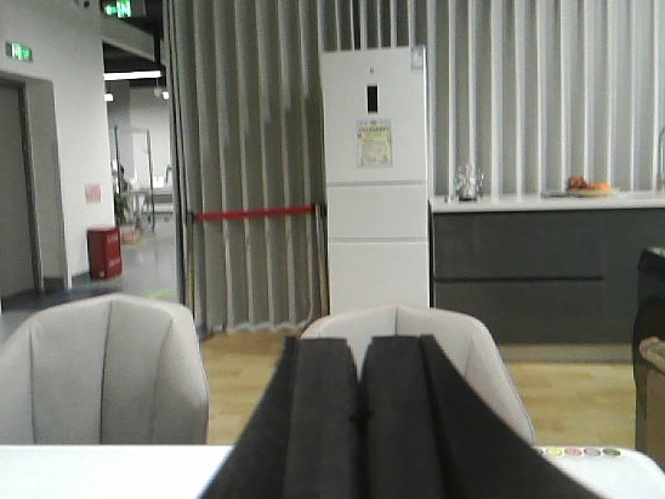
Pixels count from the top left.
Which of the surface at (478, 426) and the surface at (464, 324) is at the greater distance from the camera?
surface at (464, 324)

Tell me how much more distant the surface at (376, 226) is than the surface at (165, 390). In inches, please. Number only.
82.2

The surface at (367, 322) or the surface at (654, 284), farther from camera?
surface at (654, 284)

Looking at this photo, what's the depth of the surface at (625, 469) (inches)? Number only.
34.2

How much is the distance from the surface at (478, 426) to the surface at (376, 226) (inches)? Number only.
127.6

